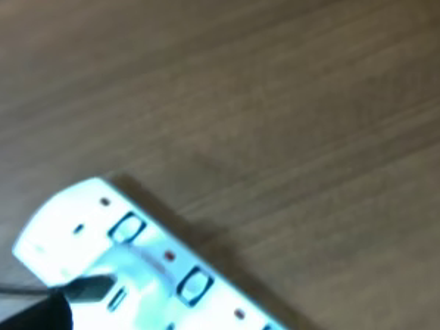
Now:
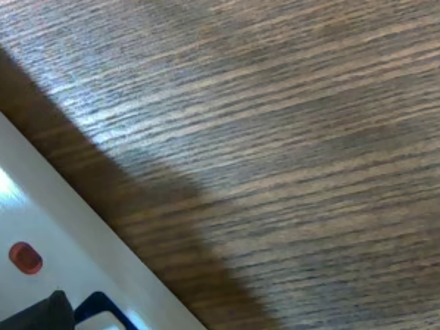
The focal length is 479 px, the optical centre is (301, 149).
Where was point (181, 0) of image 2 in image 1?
[213, 162]
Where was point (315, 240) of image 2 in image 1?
[272, 243]
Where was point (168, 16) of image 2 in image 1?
[208, 169]
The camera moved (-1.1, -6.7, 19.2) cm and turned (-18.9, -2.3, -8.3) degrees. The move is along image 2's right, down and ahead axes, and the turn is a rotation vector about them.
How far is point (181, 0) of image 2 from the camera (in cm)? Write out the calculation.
Match in image 1: (213, 162)
Lens distortion: small
Without the rotation = (213, 162) rotated by (18.9, 2.3, 8.3) degrees = (240, -12)
Disparity in x = 240 − 181 = 59 px
Pixels from centre = 240 − 301 = -61 px
Depth = (focal length × move right − pixels from centre × move ahead) / disparity = (479 × (-1.1) − (-61) × 19.2) / 59 = (-526.9 − (-1171.2)) / 59 = 644.3 / 59 = 10.9 cm
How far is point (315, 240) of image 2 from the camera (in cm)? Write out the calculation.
Match in image 1: (272, 243)
Lens distortion: small
Without the rotation = (272, 243) rotated by (18.9, 2.3, 8.3) degrees = (290, 80)
Disparity in y = 80 − 240 = -160 px
Pixels from centre = 80 − 149 = -69 px
Depth = (focal length × move down − pixels from centre × move ahead) / disparity = (479 × (-6.7) − (-69) × 19.2) / (-160) = (-3209.3 − (-1324.8)) / (-160) = -1884.5 / (-160) = 11.8 cm
